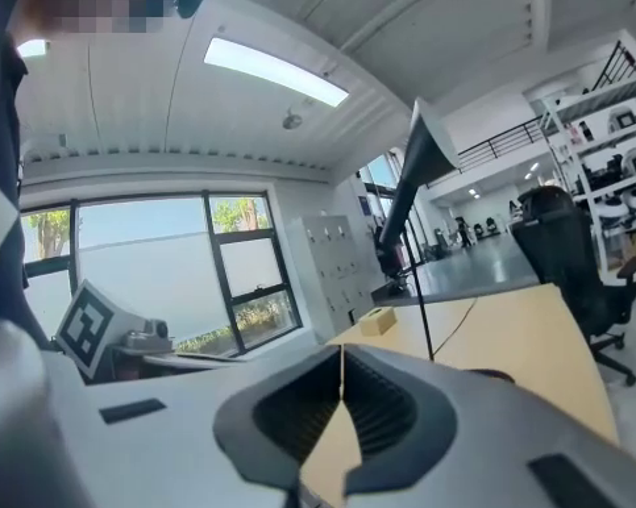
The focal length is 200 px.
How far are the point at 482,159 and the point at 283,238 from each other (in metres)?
5.801

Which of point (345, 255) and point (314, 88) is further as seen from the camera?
point (345, 255)

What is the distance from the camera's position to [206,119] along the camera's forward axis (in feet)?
5.439

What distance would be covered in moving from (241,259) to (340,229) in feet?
4.682

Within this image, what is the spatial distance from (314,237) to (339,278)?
2.047 ft

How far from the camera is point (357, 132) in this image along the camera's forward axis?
99.47 inches

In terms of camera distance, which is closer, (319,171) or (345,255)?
(345,255)

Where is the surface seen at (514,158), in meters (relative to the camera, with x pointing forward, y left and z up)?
(3.386, -5.092, 2.531)

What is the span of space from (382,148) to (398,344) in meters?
2.812

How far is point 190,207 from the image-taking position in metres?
2.352

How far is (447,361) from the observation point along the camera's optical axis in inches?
18.07

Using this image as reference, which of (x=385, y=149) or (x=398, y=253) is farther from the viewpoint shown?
(x=398, y=253)

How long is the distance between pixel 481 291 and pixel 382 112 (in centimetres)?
266.2

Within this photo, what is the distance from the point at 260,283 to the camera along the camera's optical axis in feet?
8.901

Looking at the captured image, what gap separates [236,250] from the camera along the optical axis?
2.608 meters

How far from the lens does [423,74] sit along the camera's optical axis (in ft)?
4.950

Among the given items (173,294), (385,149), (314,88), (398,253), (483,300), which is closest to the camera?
(483,300)

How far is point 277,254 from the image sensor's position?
2926 mm

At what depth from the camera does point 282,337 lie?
8.519 ft

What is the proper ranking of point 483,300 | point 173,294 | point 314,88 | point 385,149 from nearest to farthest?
point 483,300 < point 314,88 < point 173,294 < point 385,149

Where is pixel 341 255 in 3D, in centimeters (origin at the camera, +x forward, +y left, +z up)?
(269.4, -32.3, -2.9)

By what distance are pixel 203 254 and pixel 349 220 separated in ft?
8.288

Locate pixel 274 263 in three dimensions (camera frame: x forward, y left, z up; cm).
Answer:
(290.0, 63.7, -14.6)
